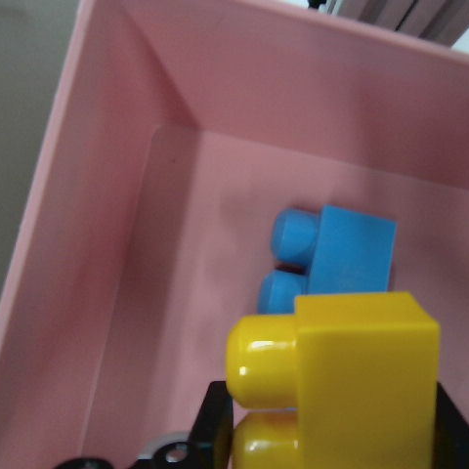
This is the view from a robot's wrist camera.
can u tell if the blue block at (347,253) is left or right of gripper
Looks like right.
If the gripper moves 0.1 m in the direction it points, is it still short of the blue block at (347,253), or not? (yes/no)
no
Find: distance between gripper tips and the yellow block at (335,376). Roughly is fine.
It's 0.04 m.
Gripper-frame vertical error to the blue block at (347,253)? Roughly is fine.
Move the gripper 0.04 m up.
